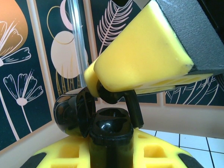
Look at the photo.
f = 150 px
Less than 40 millimetres from the camera: is that where the black earbud near (112, 95) is?
[1] Yes
[2] No
Answer:
[2] No
Check whether the distance from the camera to the black charging case near (110, 129) exceeds 50 millimetres.
[1] Yes
[2] No
Answer:
[1] Yes
I want to know how far the spot at (54, 81) is from the camera.
[1] 693 millimetres
[2] 1196 millimetres
Answer:
[1] 693 millimetres
What's the depth of the spot at (185, 102) in this frame?
[1] 687 millimetres
[2] 1424 millimetres
[3] 2951 millimetres
[4] 332 millimetres
Answer:
[1] 687 millimetres
What's the straight distance from the black earbud near (112, 95) over to the black charging case near (110, 129)?
Answer:
16 millimetres.
Please report how much more distance separates the camera from the spot at (3, 62) than from the spot at (105, 75).
[1] 282 millimetres
[2] 183 millimetres
[3] 118 millimetres
[4] 435 millimetres
Answer:
[4] 435 millimetres
Where along the depth axis is the spot at (76, 84), counting from the camera?
[1] 1475 millimetres
[2] 842 millimetres
Answer:
[2] 842 millimetres
